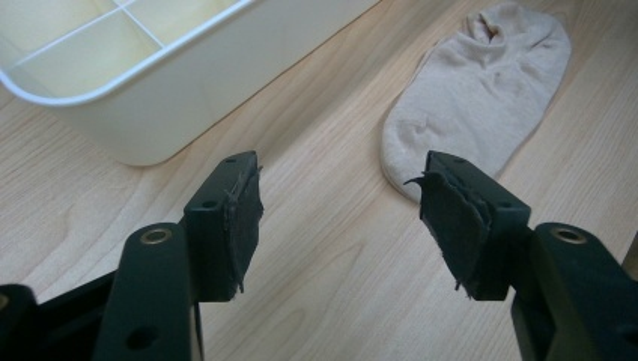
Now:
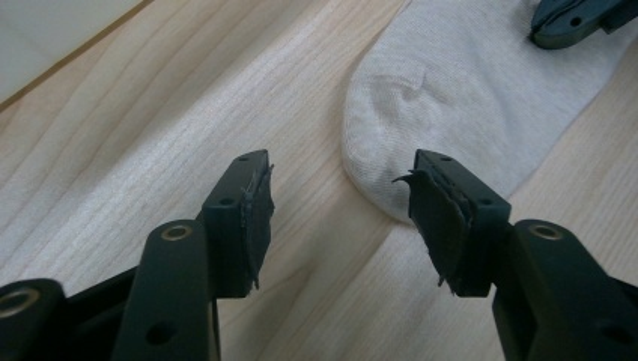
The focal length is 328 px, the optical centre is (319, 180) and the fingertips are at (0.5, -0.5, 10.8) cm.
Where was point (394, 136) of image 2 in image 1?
[412, 154]
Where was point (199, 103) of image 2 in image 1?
[291, 147]
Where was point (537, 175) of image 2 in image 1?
[502, 175]
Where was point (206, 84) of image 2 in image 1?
[295, 136]
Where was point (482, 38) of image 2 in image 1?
[459, 97]
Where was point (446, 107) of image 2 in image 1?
[441, 136]
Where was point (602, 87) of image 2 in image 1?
[538, 122]
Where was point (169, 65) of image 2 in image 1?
[274, 125]
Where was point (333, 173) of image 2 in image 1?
[377, 183]
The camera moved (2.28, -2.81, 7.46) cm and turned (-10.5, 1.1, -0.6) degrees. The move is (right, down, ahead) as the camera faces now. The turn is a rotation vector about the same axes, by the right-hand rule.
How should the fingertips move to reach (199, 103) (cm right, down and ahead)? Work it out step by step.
Same point in image 1: (291, 147)
Lens distortion: small
Corrected for the turn = (291, 147) rotated by (10.5, -1.1, 0.6) degrees = (284, 84)
Shift in x = 284 - 199 = 85 px
Pixels from centre = 284 - 319 = -35 px
Depth = (focal length * move right - pixels from centre * move ahead) / shift = (328 * 2.28 - (-35) * 7.46) / 85 = (747.84 - (-261.1)) / 85 = 1008.94 / 85 = 11.9 cm
Right of the camera = (x - centre x) * depth / focal length = (199 - 319) * 11.9 / 328 = -4.4 cm
Down from the camera = (y - centre y) * depth / focal length = (103 - 180) * 11.9 / 328 = -2.8 cm
From the fingertips = (right, down, depth) - fingertips = (-4.4, -2.8, 11.9) - (0.5, -0.5, 10.8) = (-4.9, -2.3, 1.1) cm
Would the fingertips close on that exact spot? no
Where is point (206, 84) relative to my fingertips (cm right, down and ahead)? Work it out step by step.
Same point in image 1: (295, 136)
Lens distortion: small
Corrected for the turn = (295, 136) rotated by (10.5, -1.1, 0.6) degrees = (288, 72)
Shift in x = 288 - 206 = 82 px
Pixels from centre = 288 - 319 = -31 px
Depth = (focal length * move right - pixels from centre * move ahead) / shift = (328 * 2.28 - (-31) * 7.46) / 82 = (747.84 - (-231.26)) / 82 = 979.1 / 82 = 11.9 cm
Right of the camera = (x - centre x) * depth / focal length = (206 - 319) * 11.9 / 328 = -4.1 cm
Down from the camera = (y - centre y) * depth / focal length = (84 - 180) * 11.9 / 328 = -3.5 cm
From the fingertips = (right, down, depth) - fingertips = (-4.1, -3.5, 11.9) - (0.5, -0.5, 10.8) = (-4.6, -3.0, 1.1) cm
Would the fingertips close on that exact spot? no
